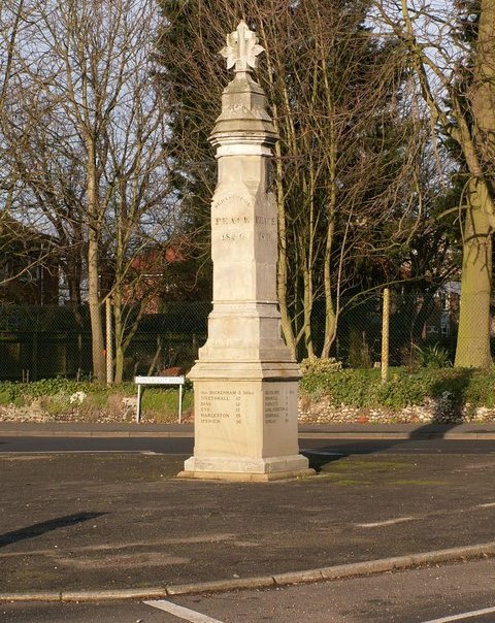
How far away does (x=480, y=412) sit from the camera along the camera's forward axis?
28.2 metres

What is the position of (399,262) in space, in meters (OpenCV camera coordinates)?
(5.10, -1.64, 42.25)

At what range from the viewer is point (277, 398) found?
51.3ft

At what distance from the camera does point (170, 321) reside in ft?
120

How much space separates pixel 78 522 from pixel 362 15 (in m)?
21.0

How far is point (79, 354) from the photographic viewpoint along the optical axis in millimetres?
36906

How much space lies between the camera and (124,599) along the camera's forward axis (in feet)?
29.3

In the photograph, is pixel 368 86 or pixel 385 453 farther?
pixel 368 86

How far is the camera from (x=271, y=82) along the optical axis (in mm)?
31703

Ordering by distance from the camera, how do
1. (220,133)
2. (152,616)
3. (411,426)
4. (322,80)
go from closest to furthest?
(152,616) → (220,133) → (411,426) → (322,80)

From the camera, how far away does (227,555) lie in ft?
34.1

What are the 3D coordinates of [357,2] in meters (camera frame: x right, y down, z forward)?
(2.72, -7.65, 31.22)

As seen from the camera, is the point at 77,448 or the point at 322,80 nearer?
the point at 77,448

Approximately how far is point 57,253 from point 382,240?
959 cm

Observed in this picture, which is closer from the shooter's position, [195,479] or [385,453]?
[195,479]

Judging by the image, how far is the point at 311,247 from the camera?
3319 centimetres

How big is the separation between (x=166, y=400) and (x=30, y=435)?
3.91 m

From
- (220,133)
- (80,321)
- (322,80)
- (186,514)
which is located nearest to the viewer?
(186,514)

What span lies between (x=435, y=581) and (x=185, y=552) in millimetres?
2211

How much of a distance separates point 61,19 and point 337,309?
1065cm

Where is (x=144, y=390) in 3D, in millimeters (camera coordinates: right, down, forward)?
(-2486, 1911, 30531)

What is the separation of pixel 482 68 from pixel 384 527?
1943 cm

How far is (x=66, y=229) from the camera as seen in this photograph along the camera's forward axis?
3756cm
